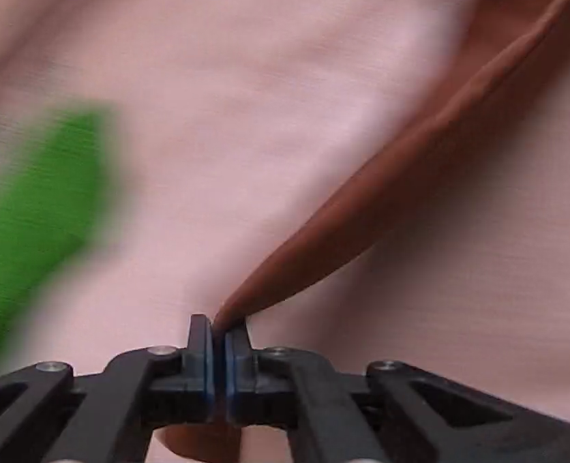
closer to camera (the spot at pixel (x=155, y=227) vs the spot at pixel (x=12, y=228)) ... spot at pixel (x=155, y=227)
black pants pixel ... no black pants visible
